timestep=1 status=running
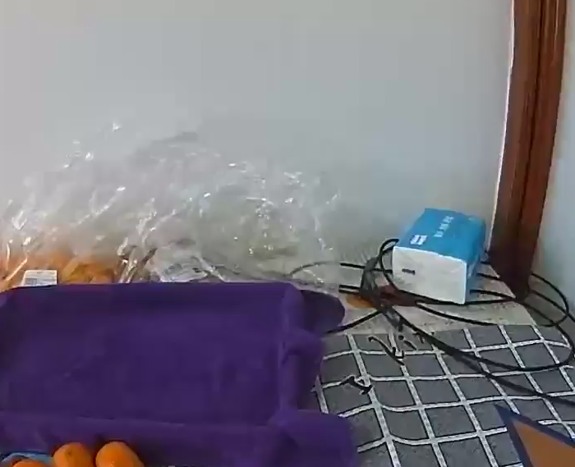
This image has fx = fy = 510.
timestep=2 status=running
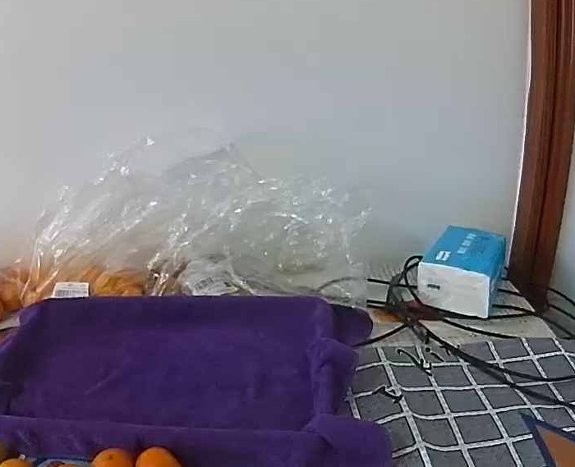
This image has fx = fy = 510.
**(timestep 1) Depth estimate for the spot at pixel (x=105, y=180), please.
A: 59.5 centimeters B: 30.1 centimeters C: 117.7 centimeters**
A

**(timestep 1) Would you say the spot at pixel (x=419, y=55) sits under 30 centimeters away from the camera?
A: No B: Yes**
A

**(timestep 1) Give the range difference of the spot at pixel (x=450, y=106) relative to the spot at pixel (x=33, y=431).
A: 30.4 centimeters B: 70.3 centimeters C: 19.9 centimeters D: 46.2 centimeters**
A

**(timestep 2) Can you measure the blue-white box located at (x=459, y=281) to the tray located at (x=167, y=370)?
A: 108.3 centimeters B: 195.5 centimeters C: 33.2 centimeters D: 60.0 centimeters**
C

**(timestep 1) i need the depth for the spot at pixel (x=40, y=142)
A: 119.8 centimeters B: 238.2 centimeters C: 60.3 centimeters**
C

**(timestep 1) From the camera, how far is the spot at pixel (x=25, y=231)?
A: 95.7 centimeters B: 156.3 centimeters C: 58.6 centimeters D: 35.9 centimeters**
C

